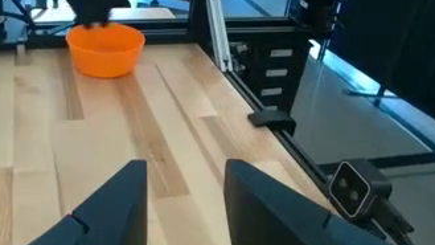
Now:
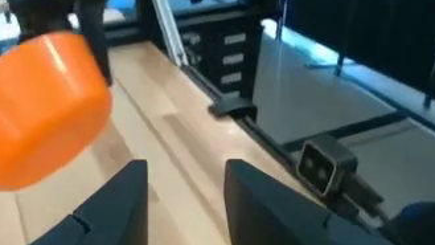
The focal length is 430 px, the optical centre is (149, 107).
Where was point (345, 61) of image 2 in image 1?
[386, 93]
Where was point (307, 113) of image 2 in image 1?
[339, 139]
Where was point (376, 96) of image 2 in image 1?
[413, 133]
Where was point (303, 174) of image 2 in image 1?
[335, 193]
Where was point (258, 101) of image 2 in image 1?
[296, 117]
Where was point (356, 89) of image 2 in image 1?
[393, 123]
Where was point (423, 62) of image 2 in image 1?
out of view
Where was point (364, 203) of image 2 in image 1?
[392, 230]
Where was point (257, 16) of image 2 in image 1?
[306, 34]
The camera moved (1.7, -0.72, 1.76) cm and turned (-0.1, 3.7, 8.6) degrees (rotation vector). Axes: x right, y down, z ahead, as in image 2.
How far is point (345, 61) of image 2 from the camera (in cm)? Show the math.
Same point in image 1: (386, 93)
Lens distortion: small
With the camera's turn undone = (386, 93) rotated by (0.1, -3.7, -8.6) degrees = (347, 61)
Disparity in x = 347 − 345 = 2 px, too small to triangulate
Depth ≈ 256.1 cm
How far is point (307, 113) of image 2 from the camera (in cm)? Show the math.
Same point in image 1: (339, 139)
Lens distortion: small
With the camera's turn undone = (339, 139) rotated by (0.1, -3.7, -8.6) degrees = (309, 111)
Disparity in x = 309 − 307 = 2 px, too small to triangulate
Depth ≈ 214.9 cm
